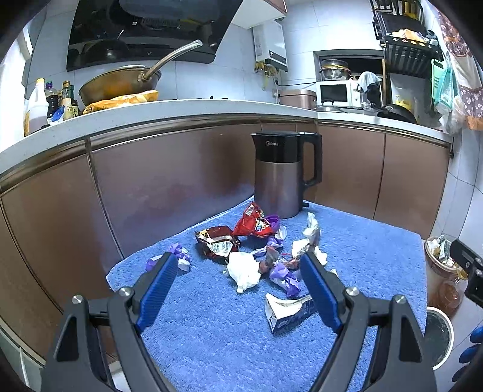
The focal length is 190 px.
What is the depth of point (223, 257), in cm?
36.4
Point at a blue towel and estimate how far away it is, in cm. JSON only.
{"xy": [210, 339], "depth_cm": 21.0}
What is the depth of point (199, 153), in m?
0.48
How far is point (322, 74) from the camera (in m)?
1.27
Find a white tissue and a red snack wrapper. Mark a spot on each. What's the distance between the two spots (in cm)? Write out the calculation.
White tissue: at (242, 267), depth ≈ 30.5 cm
Red snack wrapper: at (252, 223), depth ≈ 40.6 cm
Offset across the image ≈ 6.9 cm
Depth offset = 40.6 - 30.5 = 10.1 cm
Straight-line distance = √(offset across the image² + depth offset²) = √(6.9² + 10.1²) = 12.2 cm
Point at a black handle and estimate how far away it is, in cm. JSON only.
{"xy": [312, 138], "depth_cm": 45.7}
